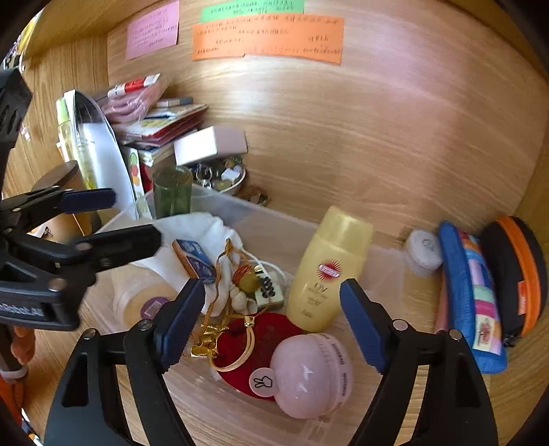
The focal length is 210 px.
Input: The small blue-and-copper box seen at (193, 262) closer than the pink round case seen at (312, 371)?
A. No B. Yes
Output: A
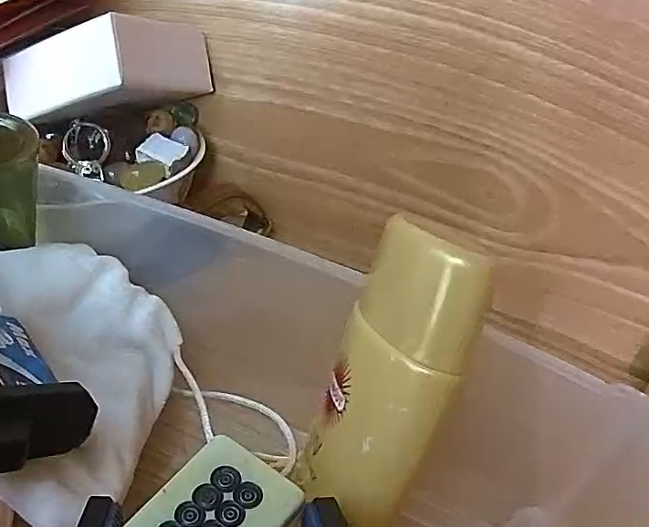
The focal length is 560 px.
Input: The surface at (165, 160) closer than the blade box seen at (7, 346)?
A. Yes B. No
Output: B
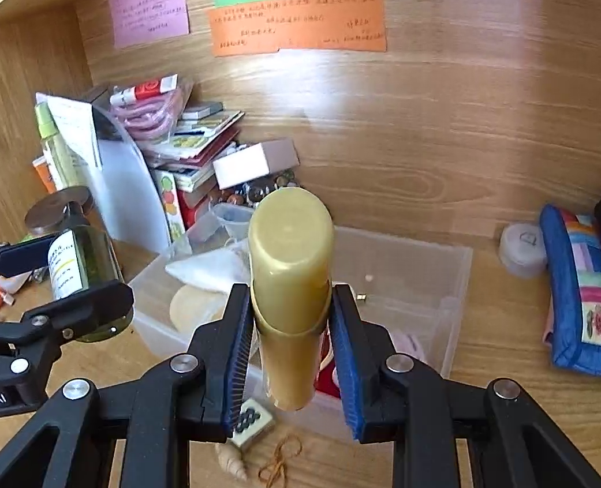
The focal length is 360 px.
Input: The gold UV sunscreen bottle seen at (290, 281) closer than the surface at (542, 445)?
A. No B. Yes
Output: A
